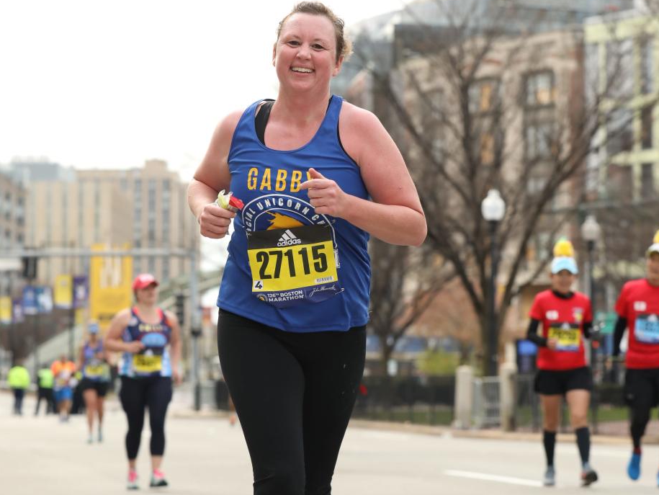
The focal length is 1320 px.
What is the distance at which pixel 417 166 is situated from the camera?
3481 cm

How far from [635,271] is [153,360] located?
45856 millimetres

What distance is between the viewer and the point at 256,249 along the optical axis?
14.6ft

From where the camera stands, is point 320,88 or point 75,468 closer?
point 320,88

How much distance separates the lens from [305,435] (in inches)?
182

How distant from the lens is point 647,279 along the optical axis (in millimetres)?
10907

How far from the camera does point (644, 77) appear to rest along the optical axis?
99.0 ft

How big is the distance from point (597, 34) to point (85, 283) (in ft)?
102

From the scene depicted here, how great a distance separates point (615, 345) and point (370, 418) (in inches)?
781

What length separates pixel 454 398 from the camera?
2933 centimetres

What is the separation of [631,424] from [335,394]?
6962 millimetres

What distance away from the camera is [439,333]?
65420mm

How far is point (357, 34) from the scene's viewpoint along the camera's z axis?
3319 centimetres

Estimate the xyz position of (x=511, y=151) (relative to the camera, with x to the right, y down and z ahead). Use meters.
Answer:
(4.36, -2.29, 31.54)

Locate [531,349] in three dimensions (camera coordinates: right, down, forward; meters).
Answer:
(9.97, 5.02, 65.22)

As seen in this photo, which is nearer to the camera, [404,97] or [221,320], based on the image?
[221,320]

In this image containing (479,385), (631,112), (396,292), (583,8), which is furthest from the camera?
(583,8)

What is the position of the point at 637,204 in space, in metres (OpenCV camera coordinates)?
(7.62, -1.07, 32.70)

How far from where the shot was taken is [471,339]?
207 feet

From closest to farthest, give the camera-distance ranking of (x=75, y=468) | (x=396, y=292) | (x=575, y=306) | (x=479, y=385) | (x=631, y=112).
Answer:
(x=575, y=306), (x=75, y=468), (x=479, y=385), (x=631, y=112), (x=396, y=292)

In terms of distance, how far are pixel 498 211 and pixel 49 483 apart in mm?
13791

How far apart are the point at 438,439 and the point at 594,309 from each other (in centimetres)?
1604

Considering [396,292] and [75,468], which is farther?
[396,292]
